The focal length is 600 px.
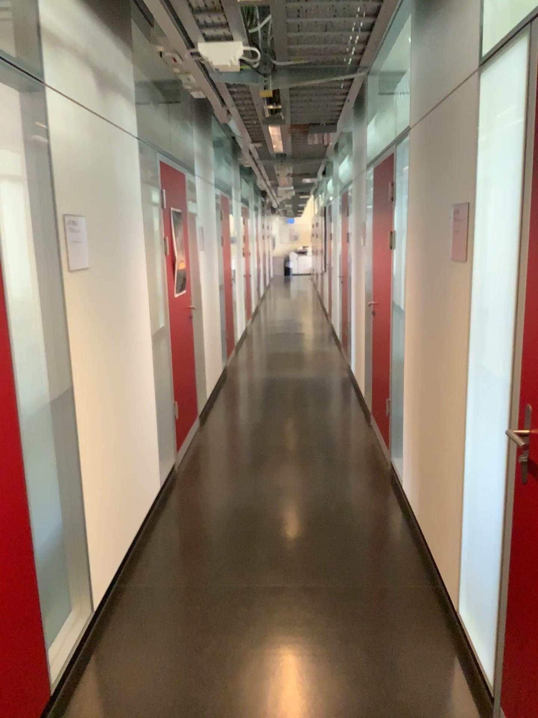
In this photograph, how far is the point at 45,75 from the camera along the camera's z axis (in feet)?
6.95

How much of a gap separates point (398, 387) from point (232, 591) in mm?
1604

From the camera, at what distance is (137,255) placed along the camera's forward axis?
336 cm

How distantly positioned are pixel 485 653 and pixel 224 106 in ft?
9.47

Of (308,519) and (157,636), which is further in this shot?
(308,519)

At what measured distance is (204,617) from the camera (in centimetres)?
257

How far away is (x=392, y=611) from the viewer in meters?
2.58

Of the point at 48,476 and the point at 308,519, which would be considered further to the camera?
the point at 308,519

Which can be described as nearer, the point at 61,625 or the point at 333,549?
the point at 61,625

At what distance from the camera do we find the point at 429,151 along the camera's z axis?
2812mm

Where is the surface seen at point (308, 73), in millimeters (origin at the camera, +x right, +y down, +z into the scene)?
(179, -1232, 2666)

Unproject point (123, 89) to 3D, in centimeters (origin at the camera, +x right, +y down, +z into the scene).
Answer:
(-73, -132, 304)

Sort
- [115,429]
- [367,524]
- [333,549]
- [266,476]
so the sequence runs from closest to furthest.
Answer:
[115,429] → [333,549] → [367,524] → [266,476]

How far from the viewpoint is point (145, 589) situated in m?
2.79

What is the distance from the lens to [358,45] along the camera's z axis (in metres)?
2.27

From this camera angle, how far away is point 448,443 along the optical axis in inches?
99.2

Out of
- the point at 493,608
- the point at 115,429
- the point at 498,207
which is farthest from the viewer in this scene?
the point at 115,429

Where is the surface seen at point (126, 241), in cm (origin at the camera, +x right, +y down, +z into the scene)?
(-73, -57, 310)

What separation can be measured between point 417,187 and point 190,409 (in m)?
2.63

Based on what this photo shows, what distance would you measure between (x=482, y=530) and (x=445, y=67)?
1805mm

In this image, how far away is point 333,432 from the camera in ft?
15.9

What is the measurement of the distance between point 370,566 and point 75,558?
1.39 metres

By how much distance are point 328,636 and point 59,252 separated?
6.03 feet
